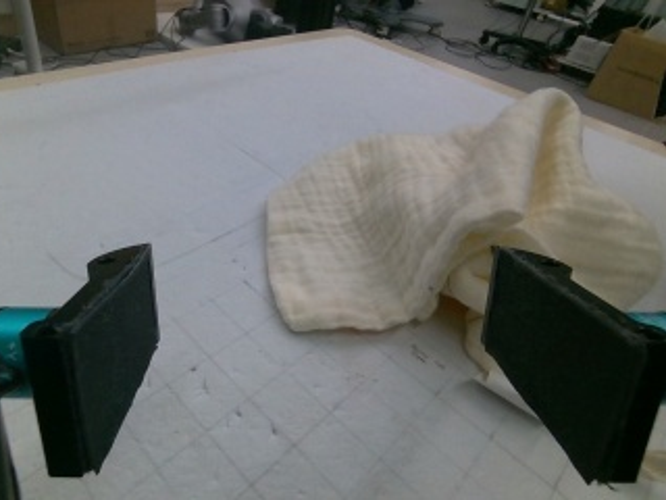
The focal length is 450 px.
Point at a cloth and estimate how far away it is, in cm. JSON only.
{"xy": [392, 215], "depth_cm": 22.0}
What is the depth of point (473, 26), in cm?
369.9
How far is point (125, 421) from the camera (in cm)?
15.7
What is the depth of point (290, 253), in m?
0.235
